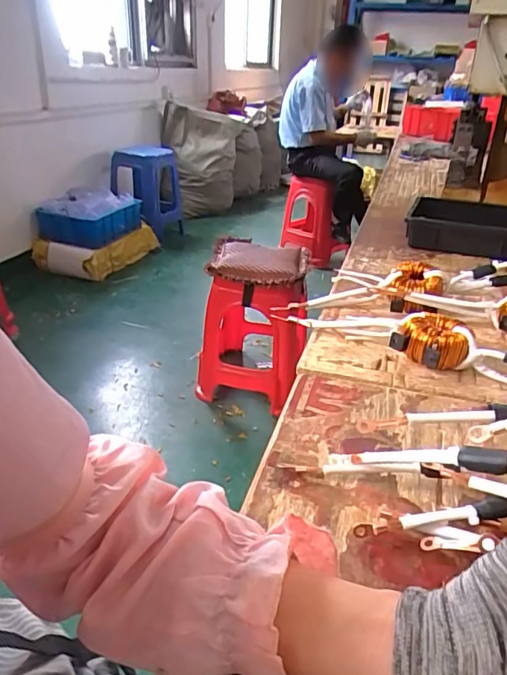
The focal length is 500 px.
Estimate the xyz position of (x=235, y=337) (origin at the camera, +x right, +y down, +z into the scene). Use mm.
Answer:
(-70, 1, 1928)

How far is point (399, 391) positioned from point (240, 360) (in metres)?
1.404

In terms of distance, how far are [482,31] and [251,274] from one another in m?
0.815

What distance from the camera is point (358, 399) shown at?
1.761 ft

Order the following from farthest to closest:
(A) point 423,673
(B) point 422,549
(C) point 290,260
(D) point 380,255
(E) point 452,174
(C) point 290,260 → (E) point 452,174 → (D) point 380,255 → (B) point 422,549 → (A) point 423,673

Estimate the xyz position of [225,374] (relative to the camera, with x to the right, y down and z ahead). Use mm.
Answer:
(-92, 122, 1660)

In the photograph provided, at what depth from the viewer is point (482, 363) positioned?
1.884 ft

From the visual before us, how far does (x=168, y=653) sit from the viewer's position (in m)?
0.279

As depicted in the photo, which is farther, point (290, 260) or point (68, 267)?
point (68, 267)

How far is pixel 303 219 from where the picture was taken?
2706 millimetres

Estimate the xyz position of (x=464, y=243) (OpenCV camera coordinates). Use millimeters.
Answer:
(396, -176, 946)

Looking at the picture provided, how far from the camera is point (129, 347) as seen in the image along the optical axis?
202.1 centimetres

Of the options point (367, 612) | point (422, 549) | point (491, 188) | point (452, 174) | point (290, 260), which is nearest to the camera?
point (367, 612)

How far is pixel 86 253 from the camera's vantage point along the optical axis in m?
2.462

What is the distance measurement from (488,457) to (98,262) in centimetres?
233.6

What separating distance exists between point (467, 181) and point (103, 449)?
119.4cm

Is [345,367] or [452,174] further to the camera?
[452,174]

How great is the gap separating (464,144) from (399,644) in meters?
1.206

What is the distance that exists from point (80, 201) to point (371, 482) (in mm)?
2427

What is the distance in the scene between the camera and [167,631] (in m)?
0.280

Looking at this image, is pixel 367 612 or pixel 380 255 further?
pixel 380 255

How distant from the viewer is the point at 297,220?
276.5 cm

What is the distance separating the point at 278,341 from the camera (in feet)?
5.190
